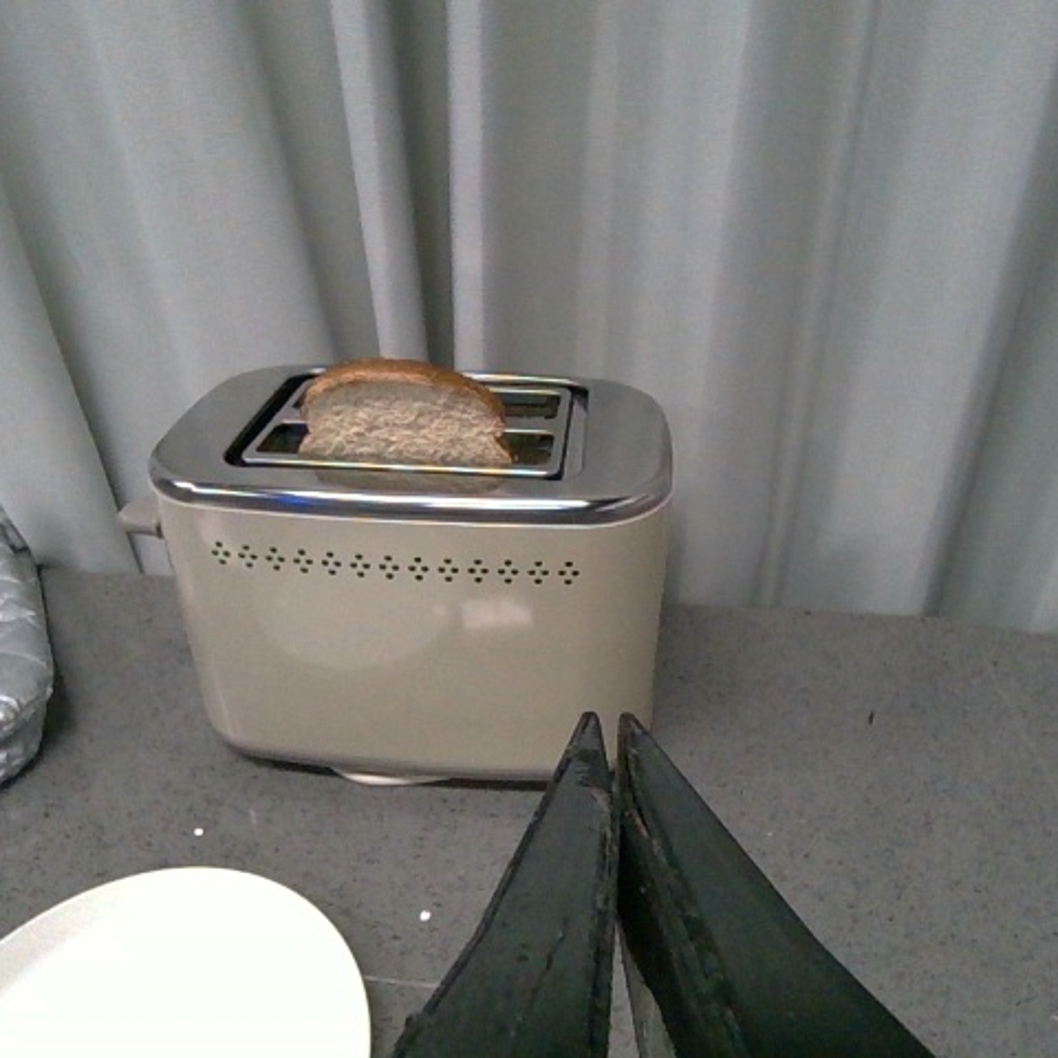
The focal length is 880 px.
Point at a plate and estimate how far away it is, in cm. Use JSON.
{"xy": [186, 959], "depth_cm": 38.6}
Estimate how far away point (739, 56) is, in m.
0.453
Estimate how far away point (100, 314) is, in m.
0.591
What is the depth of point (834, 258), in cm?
53.9
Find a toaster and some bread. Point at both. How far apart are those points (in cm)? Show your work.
Toaster: at (395, 622), depth ≈ 41.0 cm
Bread: at (415, 413), depth ≈ 39.0 cm
Gap in the image plane ≈ 9.5 cm
Depth gap = 41.0 - 39.0 = 2.0 cm
Distance = sqrt(gap in the image plane^2 + depth gap^2) = sqrt(9.5^2 + 2.0^2) = 9.7 cm
